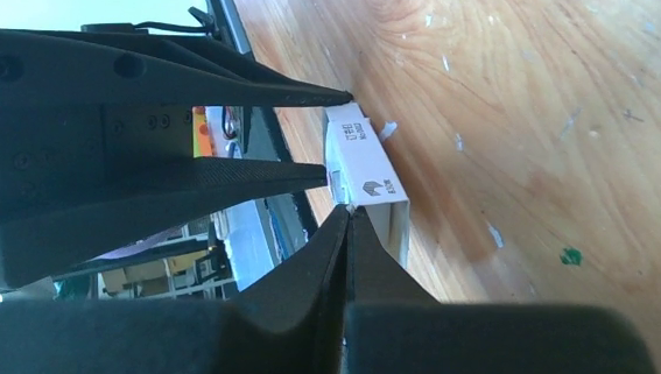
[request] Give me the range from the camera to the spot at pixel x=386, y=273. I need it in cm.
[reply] Maybe 9.3 cm.
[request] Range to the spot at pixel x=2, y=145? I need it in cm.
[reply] It's about 16.1 cm away.
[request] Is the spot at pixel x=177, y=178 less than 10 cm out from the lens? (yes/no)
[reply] No.
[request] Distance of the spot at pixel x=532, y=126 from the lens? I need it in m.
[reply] The depth is 0.102 m.
